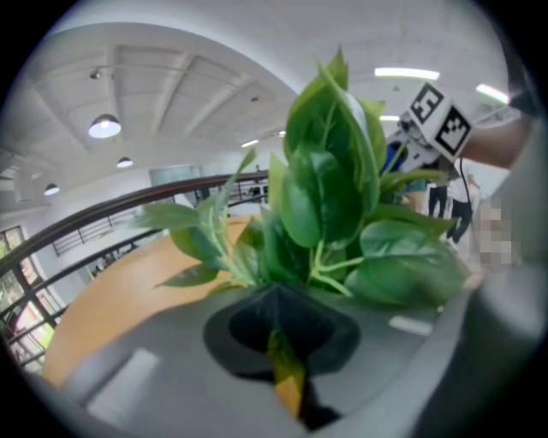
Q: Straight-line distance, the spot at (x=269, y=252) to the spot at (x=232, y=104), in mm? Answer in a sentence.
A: Measured in 3D, the distance from the spot at (x=269, y=252) to the spot at (x=232, y=104) is 4262 mm.
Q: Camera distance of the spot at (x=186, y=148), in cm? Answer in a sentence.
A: The distance between the lens and the spot at (x=186, y=148) is 391.8 cm.
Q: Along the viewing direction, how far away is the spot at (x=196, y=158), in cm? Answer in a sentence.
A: In this image, the depth of the spot at (x=196, y=158) is roughly 437.1 cm.
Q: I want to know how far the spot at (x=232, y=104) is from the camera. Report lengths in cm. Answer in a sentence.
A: Looking through the camera, the spot at (x=232, y=104) is about 273.3 cm away.
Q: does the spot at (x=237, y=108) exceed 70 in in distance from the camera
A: Yes.
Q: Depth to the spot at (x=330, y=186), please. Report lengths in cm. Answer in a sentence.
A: The estimated depth of the spot at (x=330, y=186) from the camera is 8.7 cm.
